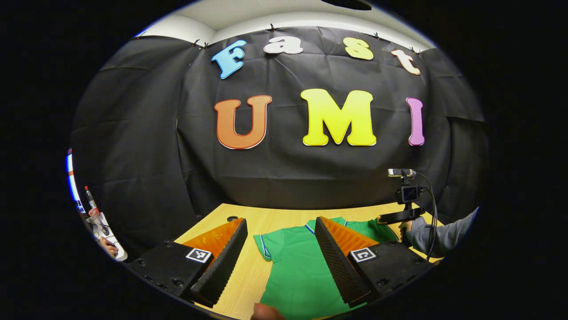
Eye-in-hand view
Operator: What's the distance from my viewpoint to the shirt at pixel (297, 266), in m? No need to be exact. Just the number.
Robot: 0.28
Operator: What's the camera's distance to the table at pixel (266, 213), in m? No need to be exact. Just the number.
Robot: 0.61
Operator: Could you work out the distance between the spot at pixel (360, 95) and the shirt at pixel (297, 266), in m? No need to be exact. Just the number.
Robot: 0.80
